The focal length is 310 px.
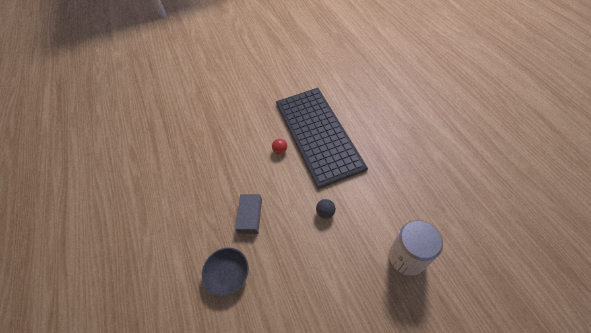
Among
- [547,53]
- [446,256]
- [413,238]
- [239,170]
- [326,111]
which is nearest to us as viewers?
[413,238]

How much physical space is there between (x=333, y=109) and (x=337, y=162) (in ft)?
0.621

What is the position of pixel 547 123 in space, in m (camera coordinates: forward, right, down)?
(0.781, 0.633, -0.107)

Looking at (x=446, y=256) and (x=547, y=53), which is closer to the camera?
(x=446, y=256)

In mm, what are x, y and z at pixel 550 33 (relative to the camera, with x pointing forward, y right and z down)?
(962, 790, -412)

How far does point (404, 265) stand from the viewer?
22.64 inches

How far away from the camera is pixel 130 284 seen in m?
0.644

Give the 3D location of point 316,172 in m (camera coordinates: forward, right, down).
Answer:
(0.735, 0.051, 0.015)

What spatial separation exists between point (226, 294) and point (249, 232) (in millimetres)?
134

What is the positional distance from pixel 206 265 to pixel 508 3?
4.127 ft

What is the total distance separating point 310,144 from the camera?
0.782 meters

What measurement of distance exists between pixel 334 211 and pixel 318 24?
0.717m

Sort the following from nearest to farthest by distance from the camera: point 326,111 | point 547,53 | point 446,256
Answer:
point 446,256, point 326,111, point 547,53

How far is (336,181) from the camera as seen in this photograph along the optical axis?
73.1 centimetres

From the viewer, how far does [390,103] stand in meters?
0.858

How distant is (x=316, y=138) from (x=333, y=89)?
0.198 meters

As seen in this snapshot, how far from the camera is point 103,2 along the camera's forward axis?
127.3 centimetres

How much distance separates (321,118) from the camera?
82.5 cm

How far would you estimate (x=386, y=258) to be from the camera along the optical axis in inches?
24.89

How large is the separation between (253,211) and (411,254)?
0.333m

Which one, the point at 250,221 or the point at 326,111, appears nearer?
the point at 250,221

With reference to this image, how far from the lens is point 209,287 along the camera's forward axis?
609 mm
